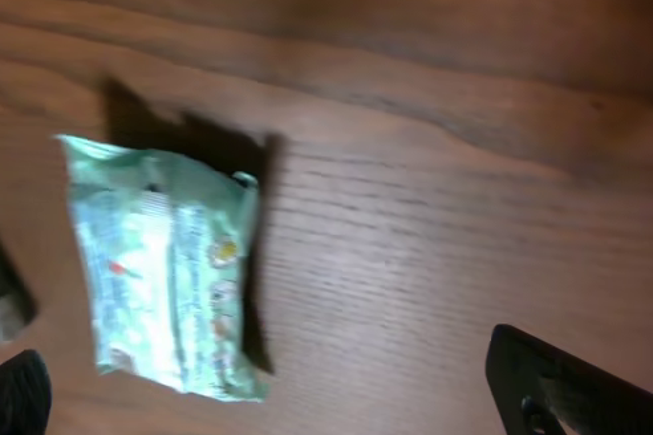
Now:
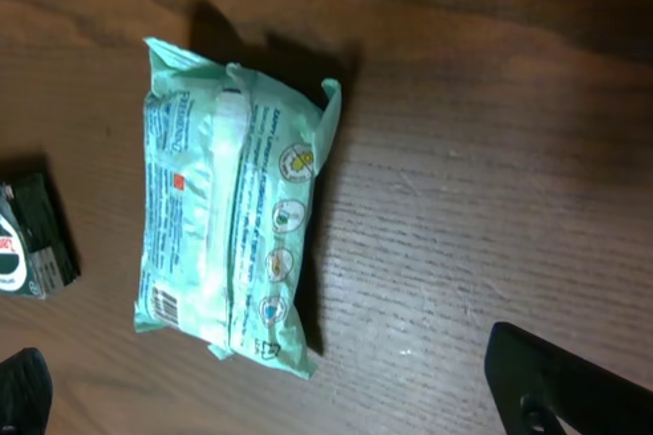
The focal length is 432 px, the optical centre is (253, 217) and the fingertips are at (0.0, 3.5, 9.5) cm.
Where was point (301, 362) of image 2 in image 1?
[253, 391]
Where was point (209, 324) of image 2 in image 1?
[166, 375]
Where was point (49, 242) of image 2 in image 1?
[2, 291]
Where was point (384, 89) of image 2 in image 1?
[299, 167]
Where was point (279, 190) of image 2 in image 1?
[211, 274]
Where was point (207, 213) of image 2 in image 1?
[149, 293]
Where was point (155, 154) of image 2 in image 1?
[89, 239]
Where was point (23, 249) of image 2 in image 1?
out of view
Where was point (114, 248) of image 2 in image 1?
[68, 291]
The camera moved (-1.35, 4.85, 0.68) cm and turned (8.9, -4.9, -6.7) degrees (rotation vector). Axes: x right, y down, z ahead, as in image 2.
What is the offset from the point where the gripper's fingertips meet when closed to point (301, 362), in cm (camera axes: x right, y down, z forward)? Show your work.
In image 1: (253, 391)
Lens distortion: small
Corrected for the turn = (253, 391) rotated by (-8.9, 4.9, 6.7) degrees = (265, 476)
Disparity in y = 476 − 362 = 114 px
Pixels from centre = 476 − 217 = 259 px
Depth = (focal length × move down − pixels from centre × move ahead) / disparity = (432 × 4.85 − 259 × 0.68) / 114 = (2095.2 − 176.12) / 114 = 1919.08 / 114 = 16.8 cm
Right of the camera = (x − centre x) × depth / focal length = (301 − 253) × 16.8 / 432 = 1.9 cm
Down from the camera = (y − centre y) × depth / focal length = (362 − 217) × 16.8 / 432 = 5.6 cm
From the fingertips = (right, down, depth) − fingertips = (1.9, 5.6, 16.8) − (0.0, 3.5, 9.5) = (1.9, 2.1, 7.3) cm
Between the fingers? no
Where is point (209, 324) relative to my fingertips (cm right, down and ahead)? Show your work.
In image 1: (166, 375)
Lens distortion: small
Corrected for the turn = (166, 375) rotated by (-8.9, 4.9, 6.7) degrees = (176, 443)
Disparity in y = 443 − 324 = 119 px
Pixels from centre = 443 − 217 = 226 px
Depth = (focal length × move down − pixels from centre × move ahead) / disparity = (432 × 4.85 − 226 × 0.68) / 119 = (2095.2 − 153.68) / 119 = 1941.52 / 119 = 16.3 cm
Right of the camera = (x − centre x) × depth / focal length = (209 − 253) × 16.3 / 432 = -1.7 cm
Down from the camera = (y − centre y) × depth / focal length = (324 − 217) × 16.3 / 432 = 4.0 cm
From the fingertips = (right, down, depth) − fingertips = (-1.7, 4.0, 16.3) − (0.0, 3.5, 9.5) = (-1.7, 0.5, 6.8) cm
Between the fingers? no
